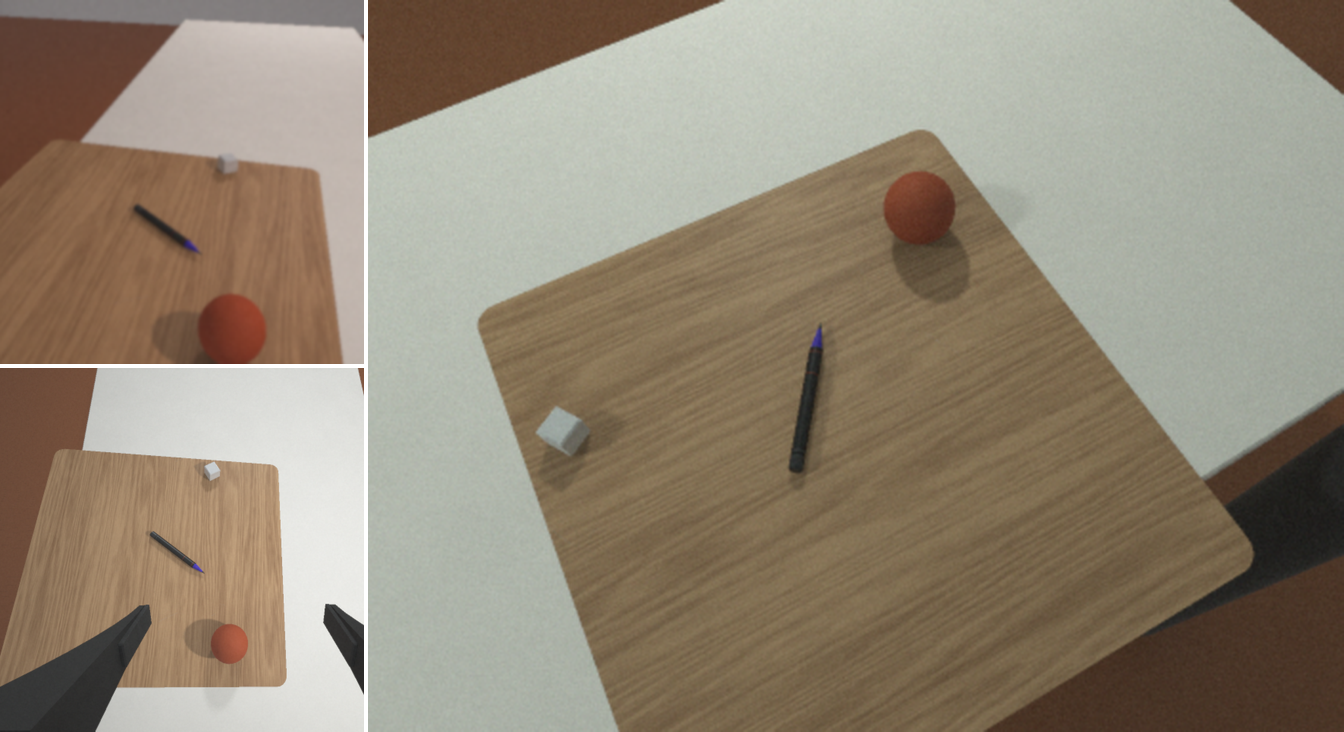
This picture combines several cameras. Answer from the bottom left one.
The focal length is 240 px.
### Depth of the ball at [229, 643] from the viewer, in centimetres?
Somewhere near 32.8 centimetres.

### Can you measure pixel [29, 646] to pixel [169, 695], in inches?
That's roughly 8.9 inches.

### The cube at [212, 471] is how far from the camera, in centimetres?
That's 44.7 centimetres.

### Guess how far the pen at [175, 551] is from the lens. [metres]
Approximately 0.424 metres.

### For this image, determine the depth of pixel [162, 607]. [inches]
16.2 inches, roughly.

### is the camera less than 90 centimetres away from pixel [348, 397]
yes

